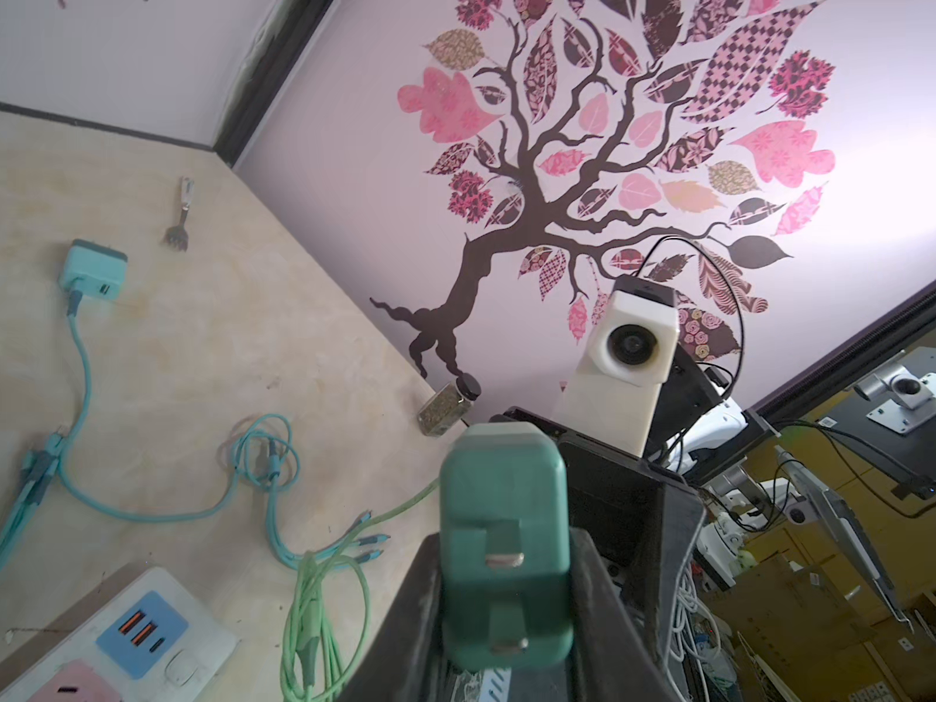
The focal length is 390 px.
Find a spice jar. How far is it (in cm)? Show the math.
Location: (453, 401)
Opposite edges: (421, 430), (476, 380)
Size in the image = sqrt((476 - 421)^2 + (430 - 380)^2) = 74 px
True size ≈ 11.9 cm
Depth = focal length * true size / size in the image = 390 * 11.9 / 74 = 62.7 cm
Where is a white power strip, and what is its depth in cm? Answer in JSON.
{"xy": [152, 647], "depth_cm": 24.5}
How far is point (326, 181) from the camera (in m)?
0.756
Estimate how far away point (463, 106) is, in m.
0.680
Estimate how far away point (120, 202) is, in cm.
47.9
